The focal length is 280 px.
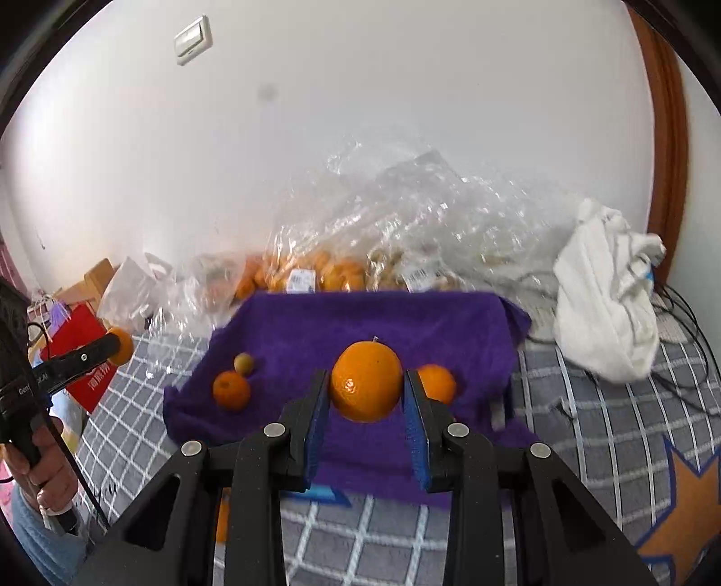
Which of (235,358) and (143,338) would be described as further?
(143,338)

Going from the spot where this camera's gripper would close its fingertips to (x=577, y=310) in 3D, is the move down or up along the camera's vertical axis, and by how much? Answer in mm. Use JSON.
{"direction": "up", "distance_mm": 33}

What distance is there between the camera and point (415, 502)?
0.541 feet

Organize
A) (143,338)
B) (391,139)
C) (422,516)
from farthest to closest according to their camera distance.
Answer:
(143,338)
(391,139)
(422,516)

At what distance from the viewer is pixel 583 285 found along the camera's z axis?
21.3 cm

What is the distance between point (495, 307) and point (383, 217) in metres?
0.209

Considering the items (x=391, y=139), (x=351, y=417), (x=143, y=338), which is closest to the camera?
(x=351, y=417)

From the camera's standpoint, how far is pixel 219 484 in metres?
0.062

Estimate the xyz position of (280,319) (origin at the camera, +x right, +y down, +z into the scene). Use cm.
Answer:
(-11.3, 1.6, 35.7)

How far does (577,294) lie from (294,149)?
17.28 inches

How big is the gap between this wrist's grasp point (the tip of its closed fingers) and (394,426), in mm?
116

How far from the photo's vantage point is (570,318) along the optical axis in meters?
0.222

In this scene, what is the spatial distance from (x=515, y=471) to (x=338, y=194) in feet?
1.324

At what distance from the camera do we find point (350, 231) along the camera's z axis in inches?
16.09

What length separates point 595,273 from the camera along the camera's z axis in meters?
0.202

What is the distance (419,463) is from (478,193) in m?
0.336

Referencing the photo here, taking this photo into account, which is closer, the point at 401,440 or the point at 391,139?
the point at 401,440

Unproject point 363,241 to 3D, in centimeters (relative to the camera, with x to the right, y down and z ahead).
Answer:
(-0.3, -9.8, 40.7)

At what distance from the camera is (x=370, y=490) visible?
6.74 inches

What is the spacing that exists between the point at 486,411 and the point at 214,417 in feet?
0.900

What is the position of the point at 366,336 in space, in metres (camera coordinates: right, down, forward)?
(0.000, 0.034, 0.315)

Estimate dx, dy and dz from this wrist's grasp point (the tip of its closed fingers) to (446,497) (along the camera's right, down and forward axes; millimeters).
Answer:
(53, 92, 21)

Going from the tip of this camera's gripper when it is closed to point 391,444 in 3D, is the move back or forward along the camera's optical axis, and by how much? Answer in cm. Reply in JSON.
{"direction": "forward", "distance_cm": 8.0}

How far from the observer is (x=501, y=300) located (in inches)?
10.88

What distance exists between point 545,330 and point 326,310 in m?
0.263

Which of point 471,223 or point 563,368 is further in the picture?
point 471,223

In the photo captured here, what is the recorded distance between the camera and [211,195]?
0.461 metres
